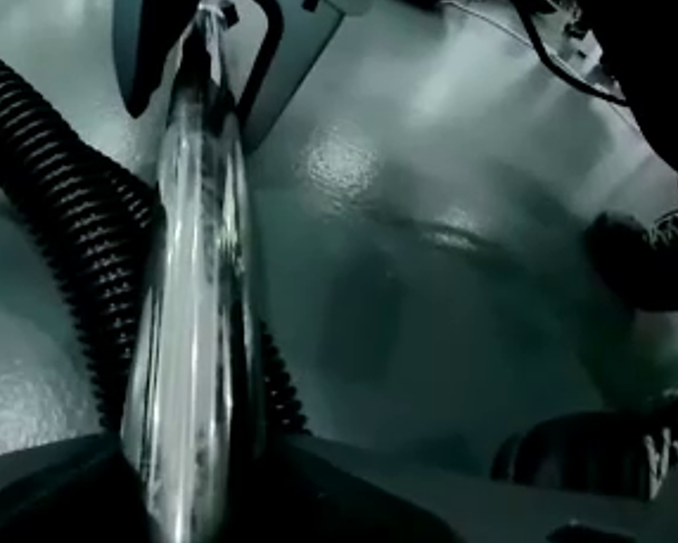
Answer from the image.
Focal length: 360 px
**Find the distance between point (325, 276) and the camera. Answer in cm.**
around 22 cm

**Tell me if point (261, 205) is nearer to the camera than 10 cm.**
no

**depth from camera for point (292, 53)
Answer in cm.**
around 16 cm

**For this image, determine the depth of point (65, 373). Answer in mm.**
around 127 mm

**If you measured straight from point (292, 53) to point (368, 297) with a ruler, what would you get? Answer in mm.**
around 145 mm

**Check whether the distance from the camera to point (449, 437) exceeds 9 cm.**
yes

